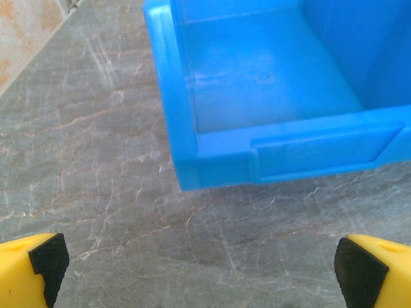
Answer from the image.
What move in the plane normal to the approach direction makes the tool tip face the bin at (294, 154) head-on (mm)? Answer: right by 45mm, up by 8mm
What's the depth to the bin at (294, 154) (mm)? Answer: 136mm
